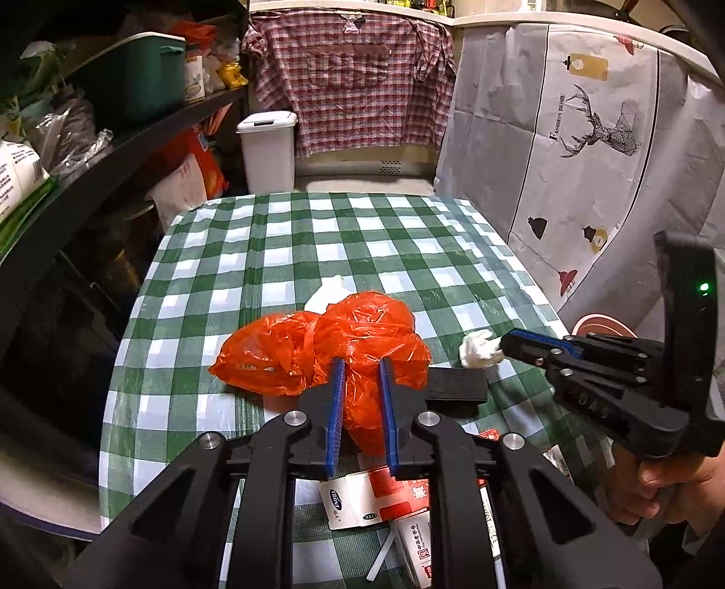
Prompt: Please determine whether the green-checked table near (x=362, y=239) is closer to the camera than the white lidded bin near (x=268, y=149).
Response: yep

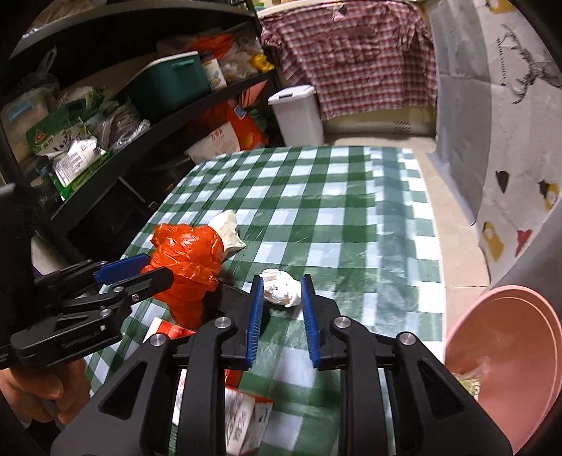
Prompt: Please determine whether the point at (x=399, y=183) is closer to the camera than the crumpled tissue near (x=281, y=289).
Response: nope

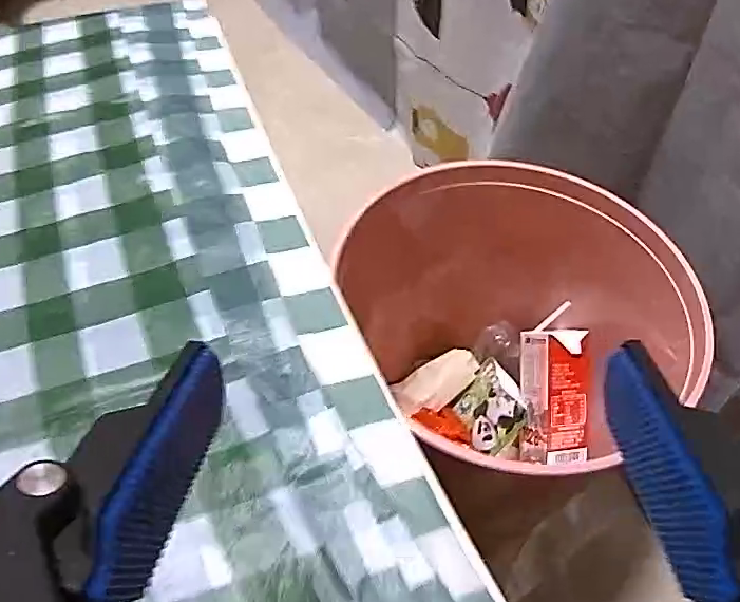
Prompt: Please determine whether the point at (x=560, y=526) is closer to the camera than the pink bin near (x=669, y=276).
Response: nope

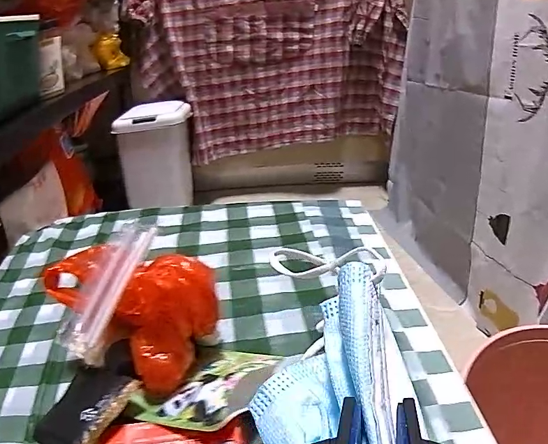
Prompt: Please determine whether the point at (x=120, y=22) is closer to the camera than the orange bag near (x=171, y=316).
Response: nope

